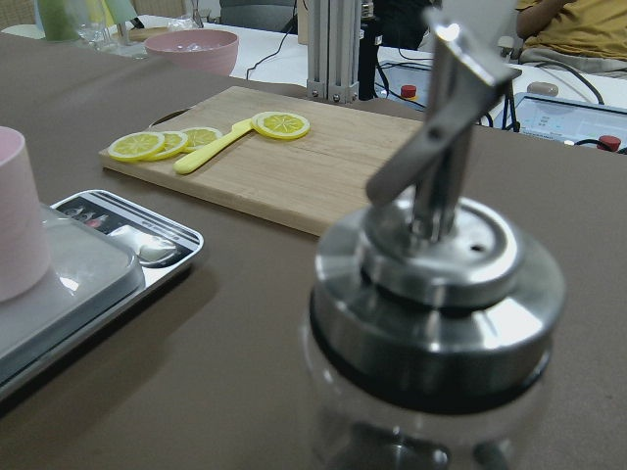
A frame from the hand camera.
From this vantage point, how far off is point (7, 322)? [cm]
25.2 centimetres
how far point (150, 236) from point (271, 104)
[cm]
29.4 centimetres
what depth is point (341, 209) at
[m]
0.382 metres
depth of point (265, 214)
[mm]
395 millimetres
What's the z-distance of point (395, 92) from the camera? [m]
0.872 metres
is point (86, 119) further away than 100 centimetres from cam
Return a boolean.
False
